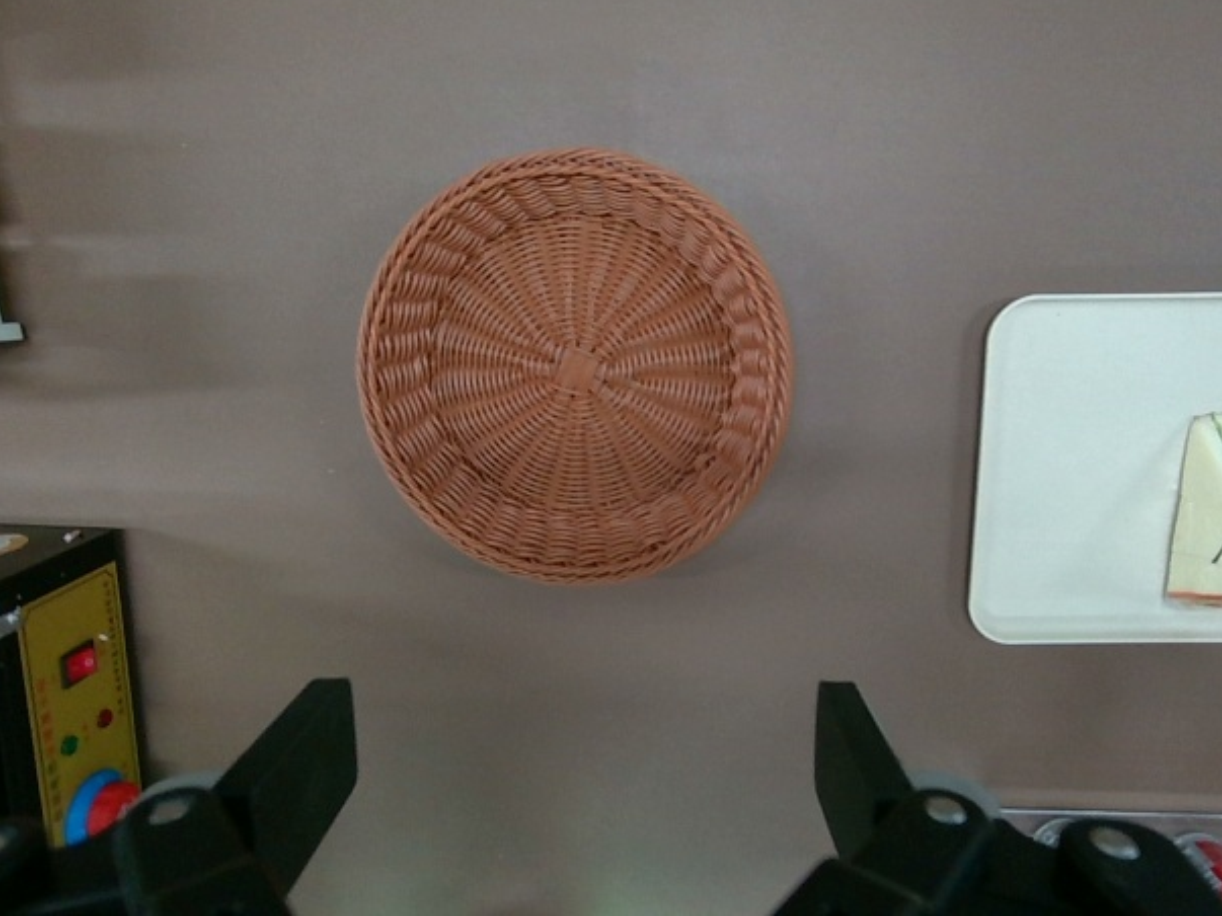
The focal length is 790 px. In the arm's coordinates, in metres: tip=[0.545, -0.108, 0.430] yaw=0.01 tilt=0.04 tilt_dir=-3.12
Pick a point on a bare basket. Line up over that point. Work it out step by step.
Bare basket: at (578, 367)
Spot straight below the gripper: (653, 417)
Gap right in the image ≈ -0.054 m
Gap up in the image ≈ 0.037 m
Image right, in the arm's axes = (cos(yaw), sin(yaw)) = (cos(0.01), sin(0.01)) = (1.000, 0.010)
Image up, in the arm's axes = (-sin(yaw), cos(yaw)) = (-0.010, 1.000)
Move = gap right × image right + gap up × image up = -0.054 × (1.000, 0.010) + 0.037 × (-0.010, 1.000) = (-0.054, 0.036) m
New position = tip + move = (0.545, -0.108) + (-0.054, 0.036) = (0.491, -0.072) m
Length of the move = √((-0.054)² + 0.036²) = 0.065 m
Lined up to begin with (within 0.02 m)? 0.065 ≥ 0.02, so no
